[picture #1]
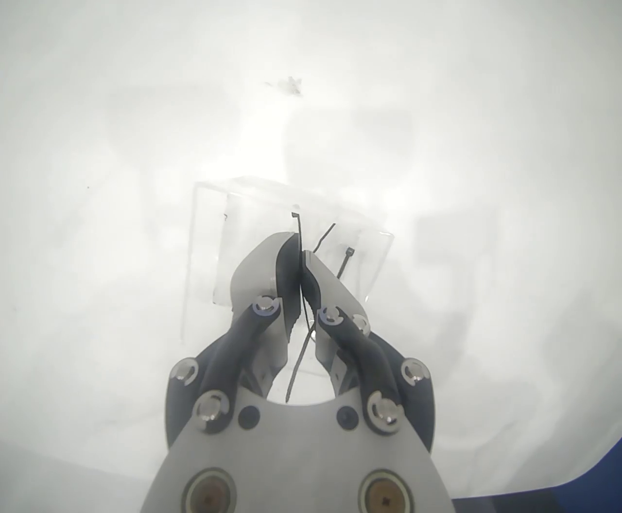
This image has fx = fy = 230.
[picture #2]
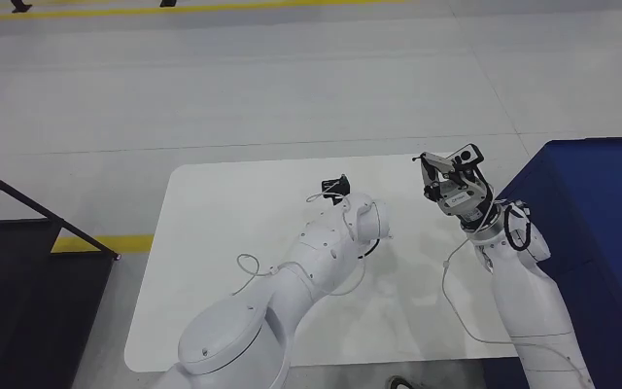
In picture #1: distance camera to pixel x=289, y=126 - 13.4 centimetres.
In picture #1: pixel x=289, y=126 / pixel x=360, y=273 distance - 10.5 centimetres.
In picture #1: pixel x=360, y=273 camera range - 16.4 centimetres.
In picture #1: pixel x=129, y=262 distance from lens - 16.3 centimetres.
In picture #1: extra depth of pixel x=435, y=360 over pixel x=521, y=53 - 7.3 centimetres.
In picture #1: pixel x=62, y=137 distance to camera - 13.5 centimetres.
